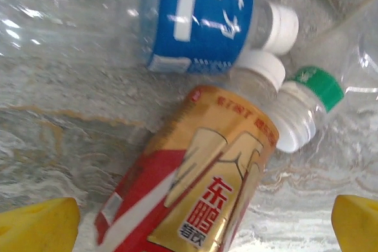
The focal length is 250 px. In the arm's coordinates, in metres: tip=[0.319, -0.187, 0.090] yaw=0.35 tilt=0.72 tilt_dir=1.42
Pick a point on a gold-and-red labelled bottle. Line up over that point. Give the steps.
Gold-and-red labelled bottle: pixel (197, 187)
Going straight down, the gripper lands at: (192, 205)
Offset right in the picture ≈ 0.001 m
Offset up in the picture ≈ 0.007 m
Picture right, in the arm's axes = (cos(yaw), sin(yaw)) = (cos(0.35), sin(0.35)) = (0.939, 0.343)
Picture up, in the arm's axes = (-sin(yaw), cos(yaw)) = (-0.343, 0.939)
Move = offset right × picture right + offset up × picture up = 0.001 × (0.939, 0.343) + 0.007 × (-0.343, 0.939) = (-0.001, 0.007) m
New position = tip + move = (0.319, -0.187) + (-0.001, 0.007) = (0.318, -0.180) m
Distance to move = √((-0.001)² + 0.007²) = 0.007 m
Lined up to begin with (within 0.02 m)? 0.007 < 0.02, so yes
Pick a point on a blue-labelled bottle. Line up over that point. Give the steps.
Blue-labelled bottle: pixel (197, 11)
Going straight down, the gripper lands at: (192, 205)
Offset right in the picture ≈ 0.000 m
Offset up in the picture ≈ 0.084 m
Picture right, in the arm's axes = (cos(yaw), sin(yaw)) = (cos(0.35), sin(0.35)) = (0.939, 0.343)
Picture up, in the arm's axes = (-sin(yaw), cos(yaw)) = (-0.343, 0.939)
Move = offset right × picture right + offset up × picture up = 0.000 × (0.939, 0.343) + 0.084 × (-0.343, 0.939) = (-0.029, 0.079) m
New position = tip + move = (0.319, -0.187) + (-0.029, 0.079) = (0.290, -0.108) m
Distance to move = √((-0.029)² + 0.079²) = 0.084 m
Lined up to begin with (within 0.02 m)? 0.084 ≥ 0.02, so no
